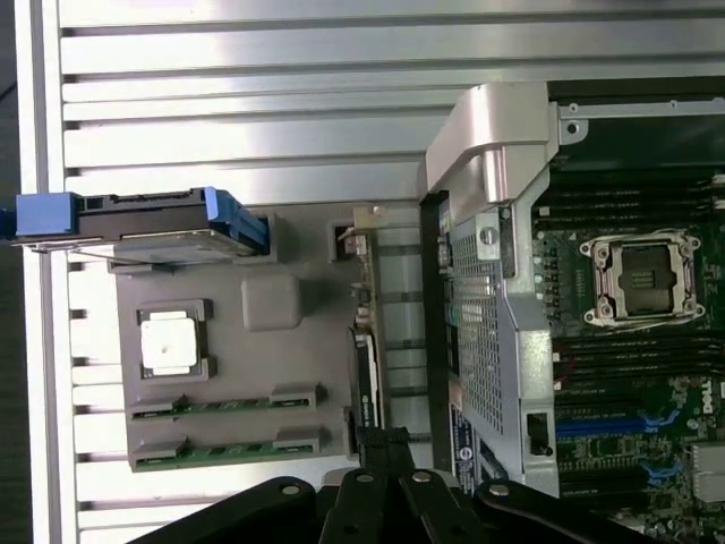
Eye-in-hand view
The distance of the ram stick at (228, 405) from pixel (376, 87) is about 0.291 m.
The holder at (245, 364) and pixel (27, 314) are 0.188 m apart.
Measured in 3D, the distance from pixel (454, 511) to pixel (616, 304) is 0.324 m.
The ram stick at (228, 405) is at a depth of 0.352 m.
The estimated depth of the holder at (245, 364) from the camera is 0.364 m.
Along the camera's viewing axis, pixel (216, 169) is 0.377 m out.
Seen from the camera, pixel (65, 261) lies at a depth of 0.370 m.
